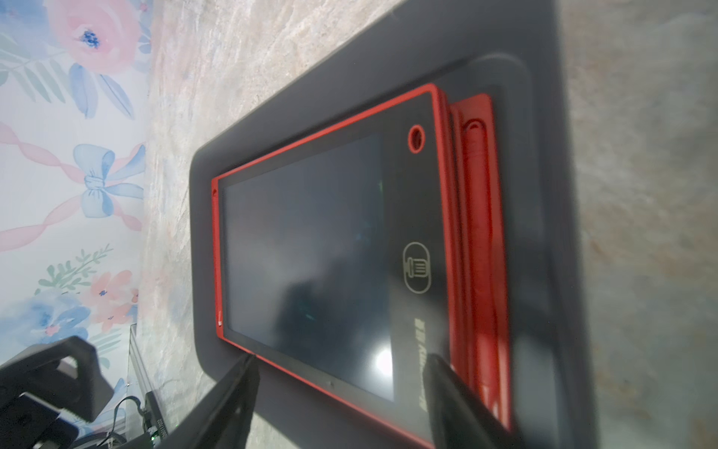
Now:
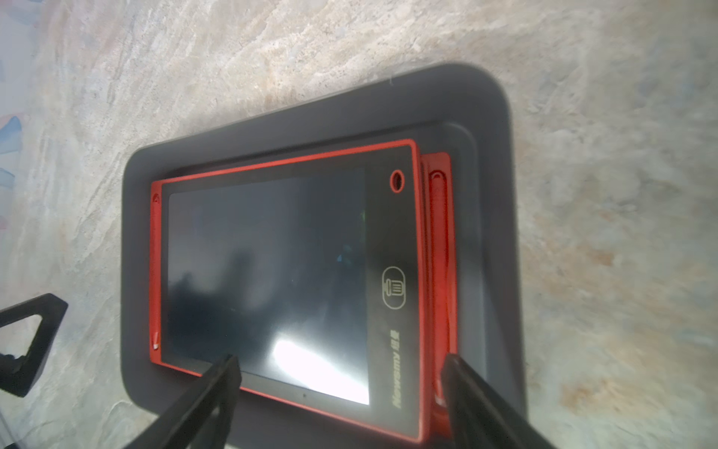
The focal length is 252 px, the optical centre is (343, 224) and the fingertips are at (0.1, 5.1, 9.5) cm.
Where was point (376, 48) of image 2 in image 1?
out of view
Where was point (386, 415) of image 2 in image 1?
[408, 415]
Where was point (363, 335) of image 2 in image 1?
[385, 323]
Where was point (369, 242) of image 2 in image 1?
[388, 216]
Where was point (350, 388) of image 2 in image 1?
[372, 380]
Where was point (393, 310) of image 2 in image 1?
[416, 294]
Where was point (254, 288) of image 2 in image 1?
[293, 271]
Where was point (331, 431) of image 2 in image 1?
[357, 424]
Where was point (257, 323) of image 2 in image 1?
[294, 307]
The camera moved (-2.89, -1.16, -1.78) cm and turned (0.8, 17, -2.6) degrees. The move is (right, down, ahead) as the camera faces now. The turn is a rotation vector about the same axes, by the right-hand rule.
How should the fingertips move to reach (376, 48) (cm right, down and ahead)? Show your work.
In image 1: out of view, so can't triangulate
Depth by eye ≈ 16.3 cm
Right of the camera ≈ 2.2 cm
Down from the camera ≈ -10.6 cm
From the fingertips = (right, down, depth) - fingertips = (2.2, -10.6, 16.3) - (0.1, 5.1, 9.5) = (2.1, -15.7, 6.8) cm
Between the fingers? no
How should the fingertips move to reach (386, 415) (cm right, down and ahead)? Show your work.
In image 1: (408, 415)
Lens distortion: small
Without the rotation = (408, 415) rotated by (-0.8, -17, 2.6) degrees = (324, 417)
Parallax in x = 324 - 386 = -62 px
Pixels from centre = 324 - 343 = -19 px
Depth = (focal length * move right - pixels from centre * move ahead) / parallax = (252 * (-2.89) - (-19) * (-1.78)) / (-62) = (-728.28 - 33.82) / (-62) = -762.1 / (-62) = 12.3 cm
Right of the camera ≈ 2.1 cm
Down from the camera ≈ 8.7 cm
From the fingertips = (right, down, depth) - fingertips = (2.1, 8.7, 12.3) - (0.1, 5.1, 9.5) = (2.0, 3.6, 2.8) cm
Between the fingers? no
